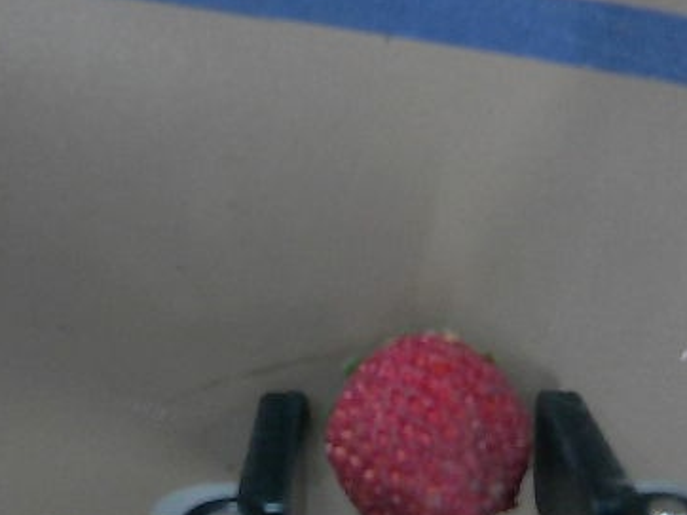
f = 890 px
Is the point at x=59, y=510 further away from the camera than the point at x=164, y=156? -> Yes.
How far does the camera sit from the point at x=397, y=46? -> 0.128 m.
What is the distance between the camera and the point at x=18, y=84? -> 0.129 m.
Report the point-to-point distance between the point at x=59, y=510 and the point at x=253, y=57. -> 0.086 m.
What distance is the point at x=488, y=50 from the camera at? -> 0.129 m.
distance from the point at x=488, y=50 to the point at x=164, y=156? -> 0.051 m.
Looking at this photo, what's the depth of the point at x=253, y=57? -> 0.128 m.
